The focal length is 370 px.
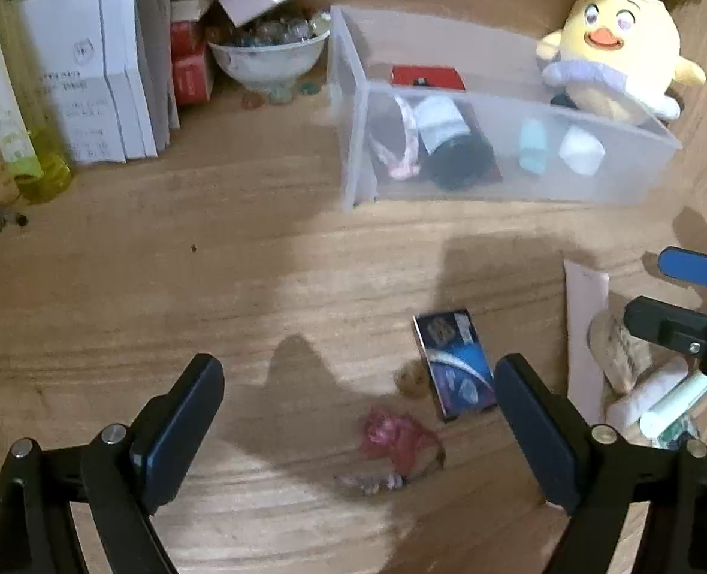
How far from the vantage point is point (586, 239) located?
0.706 feet

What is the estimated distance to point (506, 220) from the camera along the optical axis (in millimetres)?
217

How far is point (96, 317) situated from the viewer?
6.05 inches

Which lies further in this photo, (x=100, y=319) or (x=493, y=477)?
(x=100, y=319)

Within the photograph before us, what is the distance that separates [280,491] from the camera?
0.404 feet

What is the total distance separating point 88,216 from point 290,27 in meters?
0.210

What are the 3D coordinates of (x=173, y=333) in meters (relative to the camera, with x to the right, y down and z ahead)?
(-0.083, 0.023, 0.156)

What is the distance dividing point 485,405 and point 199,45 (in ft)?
0.984

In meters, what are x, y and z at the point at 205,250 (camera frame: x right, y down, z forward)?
(-0.079, -0.018, 0.184)

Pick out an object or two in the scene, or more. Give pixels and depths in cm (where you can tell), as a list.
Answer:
- small blue card box (456, 365): 15.2 cm
- pink trinket (390, 434): 13.9 cm
- clear plastic bin (360, 159)
- wooden desk (120, 290): 16.4 cm

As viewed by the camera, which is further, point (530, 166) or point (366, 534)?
point (530, 166)

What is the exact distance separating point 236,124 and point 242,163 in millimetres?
53

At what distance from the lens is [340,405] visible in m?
0.146

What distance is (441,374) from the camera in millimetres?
149

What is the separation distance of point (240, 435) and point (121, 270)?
111mm

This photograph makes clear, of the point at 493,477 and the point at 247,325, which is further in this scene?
the point at 247,325

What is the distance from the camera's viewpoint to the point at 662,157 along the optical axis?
0.641 ft

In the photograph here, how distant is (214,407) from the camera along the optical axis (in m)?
0.102
